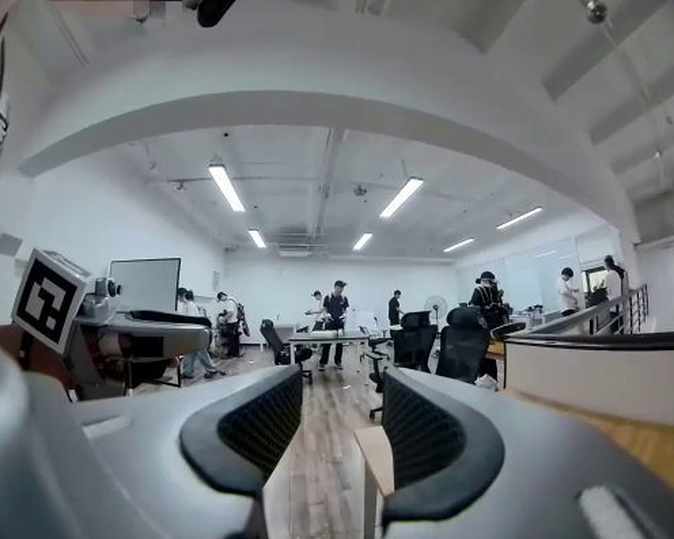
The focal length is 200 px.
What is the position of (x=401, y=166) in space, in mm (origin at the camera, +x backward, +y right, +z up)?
(-3451, 1187, 1909)

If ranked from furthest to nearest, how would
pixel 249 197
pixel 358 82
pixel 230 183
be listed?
pixel 249 197
pixel 230 183
pixel 358 82

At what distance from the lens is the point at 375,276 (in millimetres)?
6208

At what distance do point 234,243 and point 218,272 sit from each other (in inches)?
38.34

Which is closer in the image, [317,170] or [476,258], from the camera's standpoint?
[317,170]

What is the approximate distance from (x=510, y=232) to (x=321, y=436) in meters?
6.612

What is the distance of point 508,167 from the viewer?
120.3cm

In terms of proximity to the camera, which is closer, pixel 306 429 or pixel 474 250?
pixel 306 429

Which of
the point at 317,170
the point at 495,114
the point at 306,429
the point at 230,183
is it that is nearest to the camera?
the point at 495,114

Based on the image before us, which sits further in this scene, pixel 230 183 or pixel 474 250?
pixel 474 250

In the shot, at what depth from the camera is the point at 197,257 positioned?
175.24 inches

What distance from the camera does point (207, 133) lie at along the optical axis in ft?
7.296

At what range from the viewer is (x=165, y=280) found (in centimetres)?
185.2

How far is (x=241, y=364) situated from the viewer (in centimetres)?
398.8

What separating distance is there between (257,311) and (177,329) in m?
6.049

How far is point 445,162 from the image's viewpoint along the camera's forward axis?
3.255 meters

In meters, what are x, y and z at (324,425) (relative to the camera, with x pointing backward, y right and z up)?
(-1.834, -0.138, -1.635)

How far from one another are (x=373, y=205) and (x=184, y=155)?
4.035 metres

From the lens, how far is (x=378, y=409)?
1.935 meters

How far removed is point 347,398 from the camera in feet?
8.240

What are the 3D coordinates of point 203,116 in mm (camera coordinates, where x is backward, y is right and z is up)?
(-797, -691, 792)

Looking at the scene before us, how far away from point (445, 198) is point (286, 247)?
4549 millimetres

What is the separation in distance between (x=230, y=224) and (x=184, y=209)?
4.694 feet
